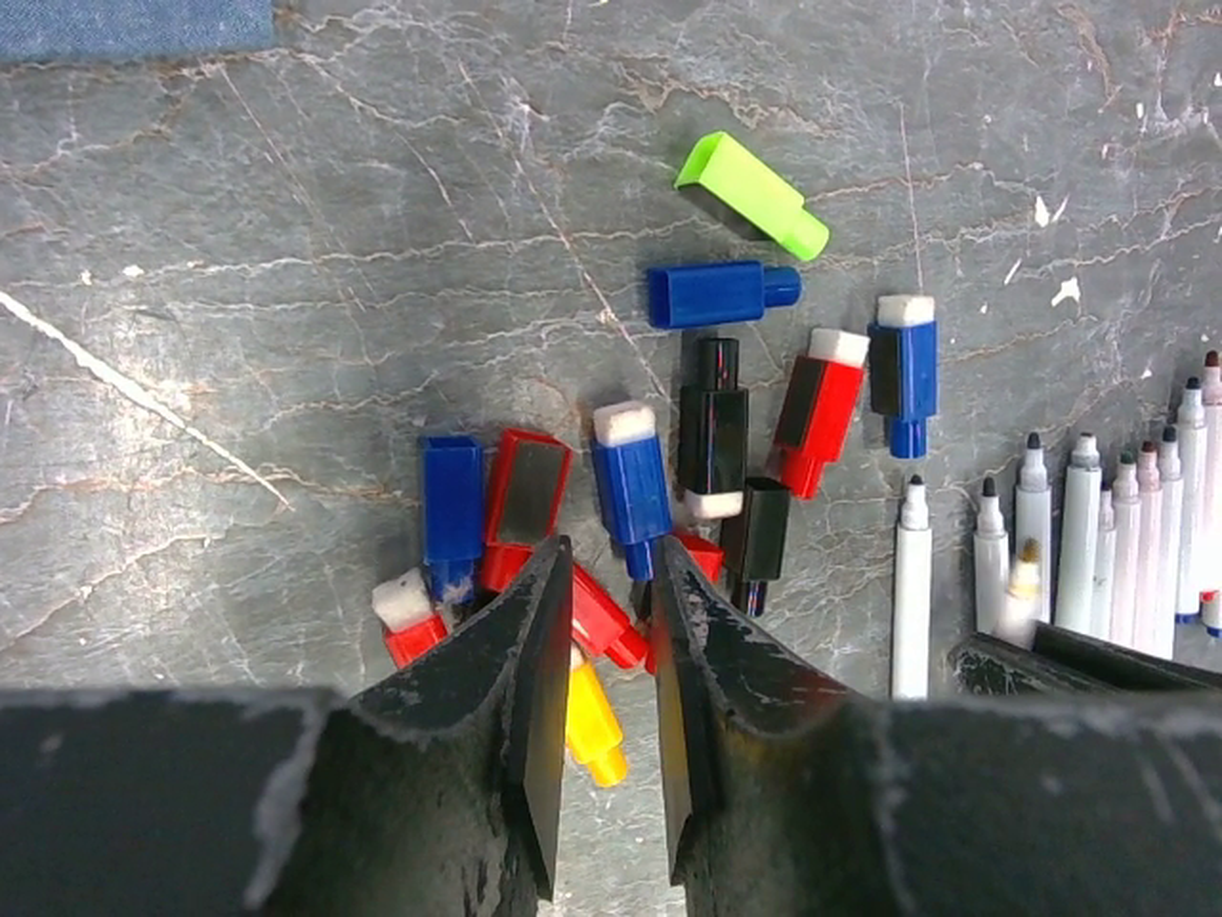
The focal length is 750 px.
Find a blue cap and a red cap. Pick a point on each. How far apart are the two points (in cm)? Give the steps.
Blue cap: at (722, 293), depth ~ 15.9 cm
Red cap: at (604, 621), depth ~ 16.5 cm
Offset across the image ~ 7.6 cm
Depth offset = 16.5 - 15.9 = 0.6 cm
Straight-line distance = sqrt(offset across the image**2 + depth offset**2) = sqrt(7.6**2 + 0.6**2) = 7.6 cm
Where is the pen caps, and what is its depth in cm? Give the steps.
Pixel: (632, 478)
Edges: (620, 404), (646, 582)
Apparent span = sqrt((646 - 620)**2 + (582 - 404)**2) = 180 px
True span ~ 4.1 cm
Distance = focal length * true span / apparent span = 750 * 4.1 / 180 = 17.1 cm
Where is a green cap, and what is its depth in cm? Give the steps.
Pixel: (755, 193)
Edges: (690, 154), (830, 236)
Apparent span = sqrt((830 - 690)**2 + (236 - 154)**2) = 162 px
True span ~ 3.6 cm
Distance = focal length * true span / apparent span = 750 * 3.6 / 162 = 16.7 cm
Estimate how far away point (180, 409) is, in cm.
13.8
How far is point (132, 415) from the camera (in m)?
0.135
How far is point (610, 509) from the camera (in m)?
0.165
